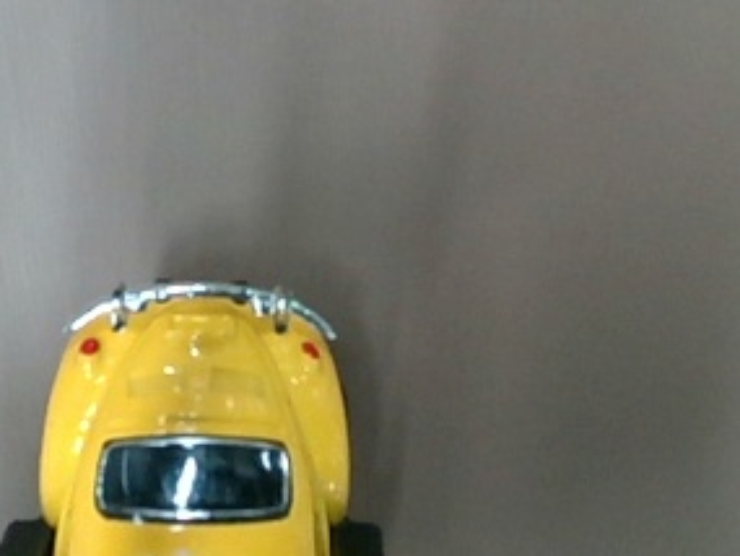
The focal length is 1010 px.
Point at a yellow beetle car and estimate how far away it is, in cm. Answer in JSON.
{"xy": [198, 440], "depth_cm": 12.8}
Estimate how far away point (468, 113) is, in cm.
19.3
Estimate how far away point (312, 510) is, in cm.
13.3
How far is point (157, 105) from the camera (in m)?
0.190
